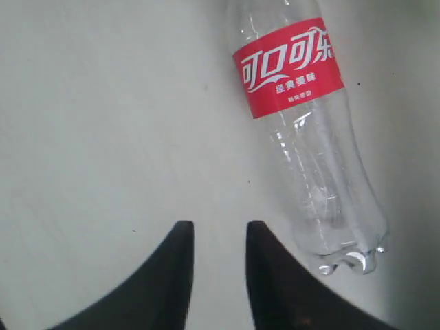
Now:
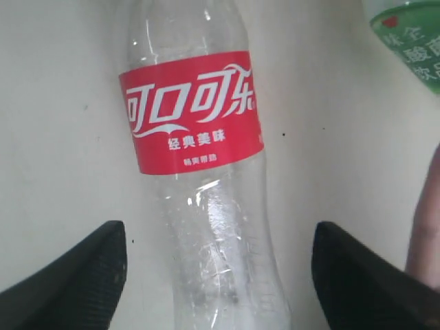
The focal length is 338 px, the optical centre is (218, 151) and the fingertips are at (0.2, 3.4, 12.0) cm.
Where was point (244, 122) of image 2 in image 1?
[328, 66]
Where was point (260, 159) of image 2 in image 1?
[343, 95]
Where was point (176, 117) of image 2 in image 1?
[279, 70]
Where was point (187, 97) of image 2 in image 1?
[285, 54]
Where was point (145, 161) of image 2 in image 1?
[259, 108]
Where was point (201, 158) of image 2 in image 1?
[300, 95]
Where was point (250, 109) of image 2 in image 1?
[330, 57]
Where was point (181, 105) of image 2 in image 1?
[282, 60]
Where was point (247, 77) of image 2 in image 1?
[324, 35]
